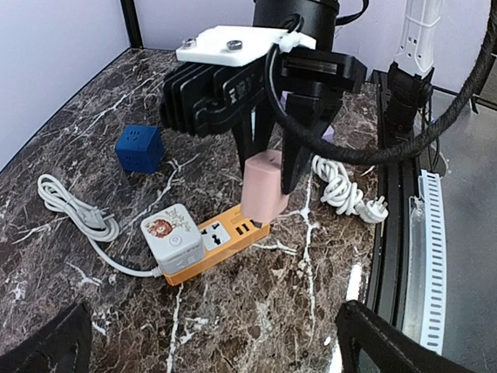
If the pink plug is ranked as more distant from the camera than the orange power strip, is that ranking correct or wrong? wrong
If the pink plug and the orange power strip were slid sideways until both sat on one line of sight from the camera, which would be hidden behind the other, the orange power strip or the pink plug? the orange power strip
